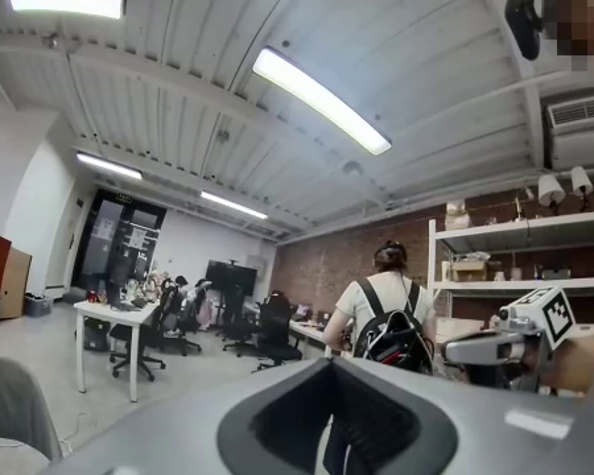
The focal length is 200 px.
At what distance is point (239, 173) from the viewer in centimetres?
326.3

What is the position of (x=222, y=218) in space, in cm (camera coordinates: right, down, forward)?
(-186.3, -49.6, 496.2)

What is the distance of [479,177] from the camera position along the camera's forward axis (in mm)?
1891

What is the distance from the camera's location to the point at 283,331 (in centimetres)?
279.6

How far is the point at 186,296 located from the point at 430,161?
4.020 meters

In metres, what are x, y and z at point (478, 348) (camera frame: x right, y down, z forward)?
(0.212, 0.128, 0.155)

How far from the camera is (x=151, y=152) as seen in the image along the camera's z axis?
9.582 ft

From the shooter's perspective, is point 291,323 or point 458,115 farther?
point 291,323

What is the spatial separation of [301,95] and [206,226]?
432.1cm

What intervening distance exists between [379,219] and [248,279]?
3.690 meters

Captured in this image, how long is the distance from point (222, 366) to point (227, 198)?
2705mm

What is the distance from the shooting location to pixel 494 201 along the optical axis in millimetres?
1585

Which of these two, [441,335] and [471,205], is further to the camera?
[471,205]

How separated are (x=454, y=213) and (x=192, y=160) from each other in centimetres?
360.0

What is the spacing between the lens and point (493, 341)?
14.8cm

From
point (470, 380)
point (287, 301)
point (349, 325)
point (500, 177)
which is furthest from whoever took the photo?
point (287, 301)

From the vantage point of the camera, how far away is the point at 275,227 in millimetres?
4986

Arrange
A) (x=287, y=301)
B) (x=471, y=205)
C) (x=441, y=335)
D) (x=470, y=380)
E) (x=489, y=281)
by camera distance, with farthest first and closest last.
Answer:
(x=287, y=301)
(x=471, y=205)
(x=441, y=335)
(x=489, y=281)
(x=470, y=380)

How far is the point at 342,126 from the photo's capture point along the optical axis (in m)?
1.485

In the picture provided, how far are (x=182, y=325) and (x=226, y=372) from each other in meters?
1.072

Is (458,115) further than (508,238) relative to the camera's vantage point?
Yes

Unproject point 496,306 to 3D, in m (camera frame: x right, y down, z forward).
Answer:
(1.867, 0.610, 1.256)

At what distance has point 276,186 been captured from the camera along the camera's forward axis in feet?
11.322
